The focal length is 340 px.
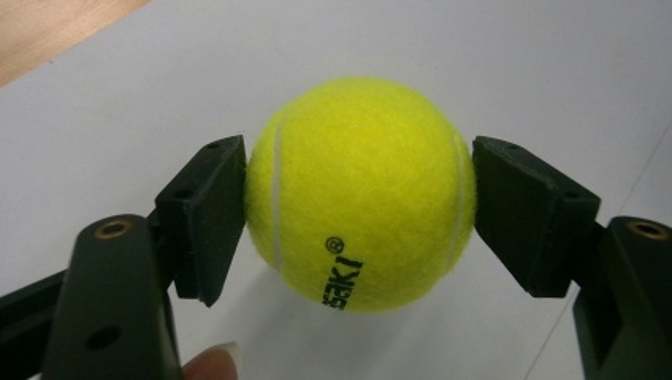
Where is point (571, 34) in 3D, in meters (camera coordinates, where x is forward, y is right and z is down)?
(0.249, 0.174, -0.114)

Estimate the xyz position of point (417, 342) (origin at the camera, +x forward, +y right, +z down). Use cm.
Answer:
(16.0, 3.9, 7.2)

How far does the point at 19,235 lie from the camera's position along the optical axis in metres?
0.158

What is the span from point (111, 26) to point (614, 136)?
0.323 m

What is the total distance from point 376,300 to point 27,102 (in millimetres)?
213

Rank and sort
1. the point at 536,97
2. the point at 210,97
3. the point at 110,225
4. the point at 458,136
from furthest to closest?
the point at 536,97 → the point at 210,97 → the point at 458,136 → the point at 110,225

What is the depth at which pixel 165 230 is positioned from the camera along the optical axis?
76mm

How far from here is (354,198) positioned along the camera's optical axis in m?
0.084

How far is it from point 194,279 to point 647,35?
1.148 ft

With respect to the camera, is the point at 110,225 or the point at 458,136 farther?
the point at 458,136

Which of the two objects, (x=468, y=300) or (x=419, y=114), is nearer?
(x=419, y=114)

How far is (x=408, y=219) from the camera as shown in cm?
8.5

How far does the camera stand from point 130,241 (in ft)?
0.230

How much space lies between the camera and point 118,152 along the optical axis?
17.8 centimetres

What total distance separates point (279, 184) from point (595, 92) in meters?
0.247

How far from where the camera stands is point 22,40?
0.223m

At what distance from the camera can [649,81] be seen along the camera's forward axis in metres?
0.241

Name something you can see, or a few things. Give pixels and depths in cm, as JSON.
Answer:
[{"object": "ball", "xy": [360, 190], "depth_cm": 8.3}]
